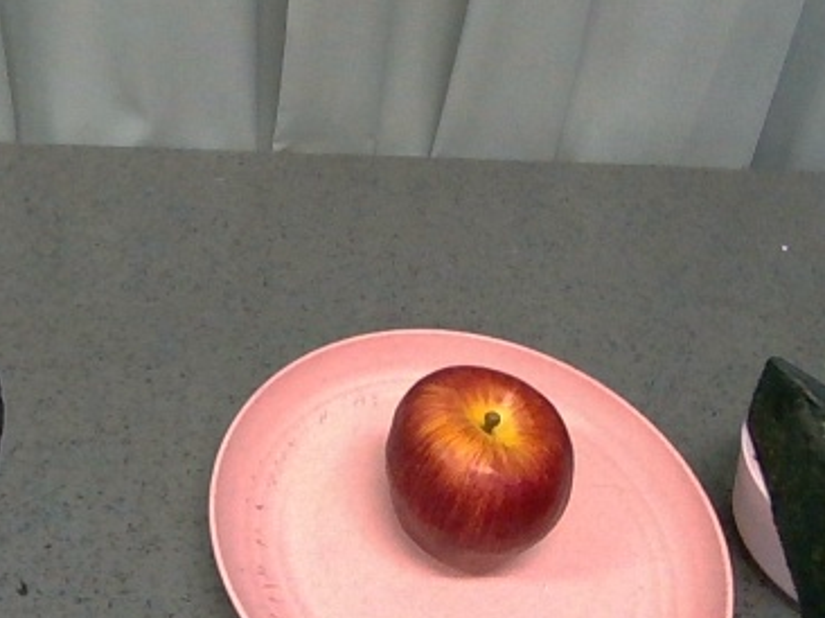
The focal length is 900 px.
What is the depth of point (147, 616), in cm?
37.2
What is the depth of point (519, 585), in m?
0.388
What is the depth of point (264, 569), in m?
0.384
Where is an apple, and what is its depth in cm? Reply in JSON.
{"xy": [478, 445], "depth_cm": 36.2}
